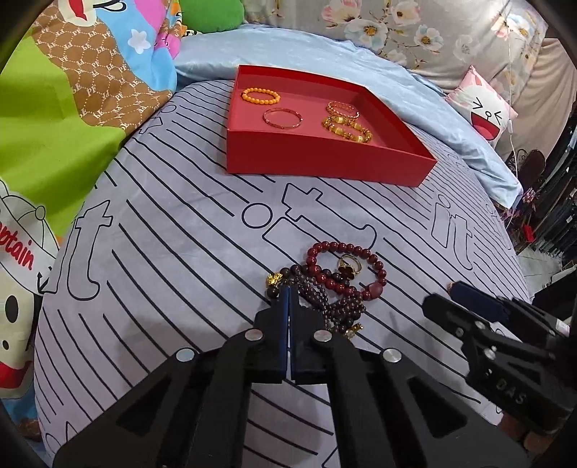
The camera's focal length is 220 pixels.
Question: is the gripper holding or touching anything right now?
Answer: it doesn't look like it's gripping anything, though its tips are right by the pile of beaded jewellery.

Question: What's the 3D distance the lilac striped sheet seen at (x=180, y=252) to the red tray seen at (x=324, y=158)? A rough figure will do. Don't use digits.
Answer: fifteen centimetres

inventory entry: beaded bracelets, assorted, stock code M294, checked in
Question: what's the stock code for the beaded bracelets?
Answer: M294

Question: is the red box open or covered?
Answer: it's open at the top, with no lid on it.

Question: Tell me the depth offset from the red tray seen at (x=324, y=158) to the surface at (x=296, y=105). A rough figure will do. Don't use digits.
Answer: twelve centimetres

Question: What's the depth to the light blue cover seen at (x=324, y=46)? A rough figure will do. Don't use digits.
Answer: sixty-five centimetres

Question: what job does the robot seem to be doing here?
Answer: it looks like it's picking up jewellery and sorting it into the red box.

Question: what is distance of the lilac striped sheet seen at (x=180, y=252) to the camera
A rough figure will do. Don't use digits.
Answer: fifteen centimetres

